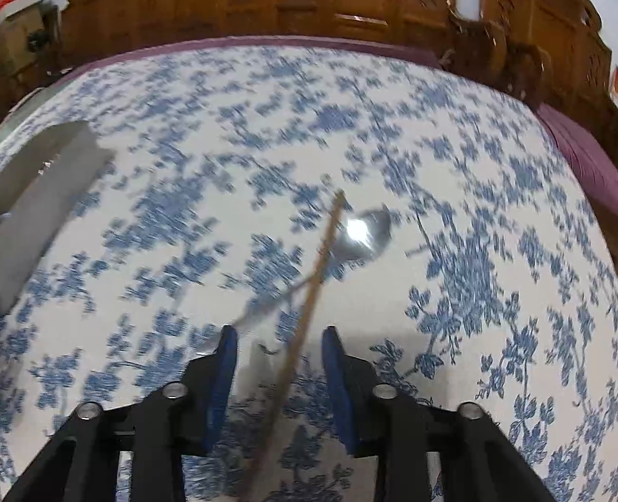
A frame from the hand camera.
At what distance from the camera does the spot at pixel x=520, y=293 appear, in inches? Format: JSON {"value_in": 6.9}
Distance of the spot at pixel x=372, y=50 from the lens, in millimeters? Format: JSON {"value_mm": 800}
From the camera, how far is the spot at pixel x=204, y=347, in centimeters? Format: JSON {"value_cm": 14.9}
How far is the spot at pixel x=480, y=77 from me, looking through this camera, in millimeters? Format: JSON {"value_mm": 486}
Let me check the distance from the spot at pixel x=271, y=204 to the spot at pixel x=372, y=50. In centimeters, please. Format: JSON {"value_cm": 90.4}
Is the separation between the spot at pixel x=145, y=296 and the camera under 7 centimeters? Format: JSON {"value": false}
